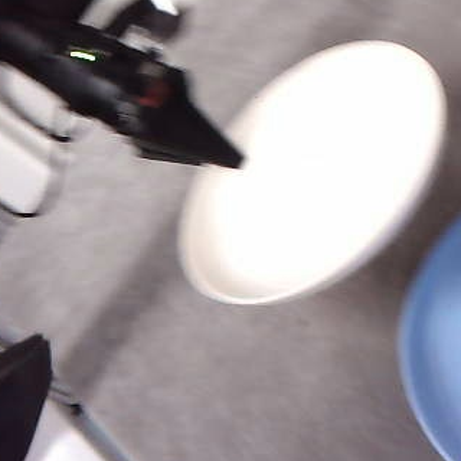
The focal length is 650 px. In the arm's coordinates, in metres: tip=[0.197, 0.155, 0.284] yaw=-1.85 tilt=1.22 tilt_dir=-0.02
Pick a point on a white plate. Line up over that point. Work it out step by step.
White plate: pixel (314, 173)
Where the gripper would land: right of the picture
Offset right in the picture ≈ -0.098 m
Offset up in the picture ≈ 0.252 m
Picture right, in the arm's axes = (cos(yaw), sin(yaw)) = (cos(-1.85), sin(-1.85)) = (-0.276, -0.961)
Picture up, in the arm's axes = (-sin(yaw), cos(yaw)) = (0.961, -0.276)
Move = offset right × picture right + offset up × picture up = -0.098 × (-0.276, -0.961) + 0.252 × (0.961, -0.276) = (0.269, 0.025) m
New position = tip + move = (0.197, 0.155) + (0.269, 0.025) = (0.466, 0.180) m
Distance to move = √(0.269² + 0.025²) = 0.270 m
Lined up before the move (within 0.02 m)? 0.270 ≥ 0.02, so no
